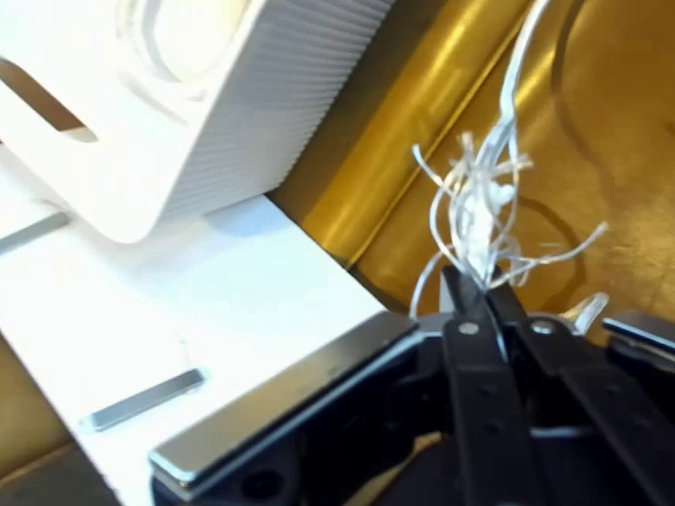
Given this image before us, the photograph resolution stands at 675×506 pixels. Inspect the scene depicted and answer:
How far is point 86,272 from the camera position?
356 mm

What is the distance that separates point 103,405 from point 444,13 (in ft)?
1.004

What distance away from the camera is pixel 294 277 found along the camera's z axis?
0.401 metres

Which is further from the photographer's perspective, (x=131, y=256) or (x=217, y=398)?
(x=131, y=256)

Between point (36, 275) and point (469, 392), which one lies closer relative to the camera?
point (469, 392)

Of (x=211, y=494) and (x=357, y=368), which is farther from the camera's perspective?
(x=357, y=368)

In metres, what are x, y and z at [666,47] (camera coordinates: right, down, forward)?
(0.198, -0.124, 0.331)

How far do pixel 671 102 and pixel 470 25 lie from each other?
133mm

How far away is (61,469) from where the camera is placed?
30.5cm

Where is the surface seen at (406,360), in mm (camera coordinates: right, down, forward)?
(15, 23, 121)

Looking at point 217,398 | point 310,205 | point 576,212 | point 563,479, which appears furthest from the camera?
point 310,205

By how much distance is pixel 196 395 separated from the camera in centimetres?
31.6

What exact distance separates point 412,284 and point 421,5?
0.194 metres

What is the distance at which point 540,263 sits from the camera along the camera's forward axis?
0.386 metres

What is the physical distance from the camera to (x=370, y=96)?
0.402m

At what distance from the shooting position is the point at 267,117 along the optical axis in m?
0.338

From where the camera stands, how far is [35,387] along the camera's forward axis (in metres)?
0.304

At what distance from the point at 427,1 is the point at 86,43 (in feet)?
0.958

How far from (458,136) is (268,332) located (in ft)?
0.599

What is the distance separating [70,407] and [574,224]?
31.6 cm

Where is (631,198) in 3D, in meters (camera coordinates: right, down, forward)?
(0.190, -0.035, 0.357)

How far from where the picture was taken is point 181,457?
0.298 feet

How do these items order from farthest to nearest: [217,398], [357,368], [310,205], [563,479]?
[310,205]
[217,398]
[357,368]
[563,479]
